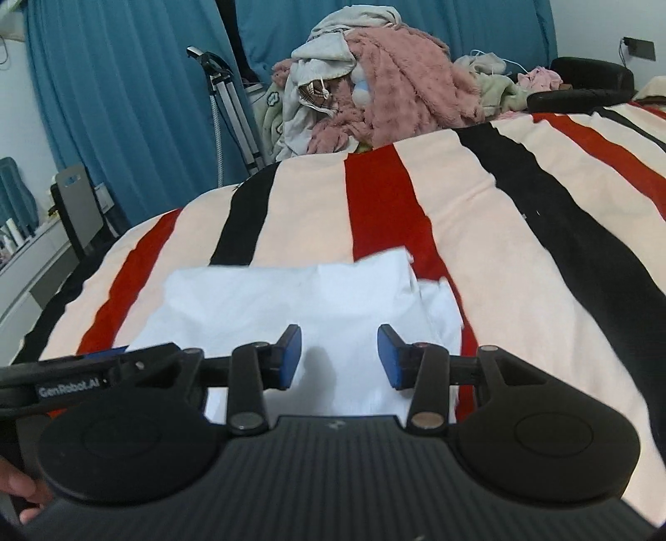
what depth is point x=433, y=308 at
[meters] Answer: Point x=433, y=308 is at a depth of 0.215 m.
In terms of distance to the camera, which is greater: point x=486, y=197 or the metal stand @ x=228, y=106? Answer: Measured from the camera, the farther of point x=486, y=197 and the metal stand @ x=228, y=106 is the metal stand @ x=228, y=106.
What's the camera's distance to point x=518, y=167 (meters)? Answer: Point x=518, y=167 has a depth from the camera of 0.376 m.
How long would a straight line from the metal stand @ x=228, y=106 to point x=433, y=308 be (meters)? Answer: In the real scene, the metal stand @ x=228, y=106 and point x=433, y=308 are separated by 1.236 m, point to point.
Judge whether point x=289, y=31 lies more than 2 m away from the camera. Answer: No
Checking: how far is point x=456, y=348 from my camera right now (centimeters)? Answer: Relative to the camera, point x=456, y=348 sits at a depth of 18.7 cm.
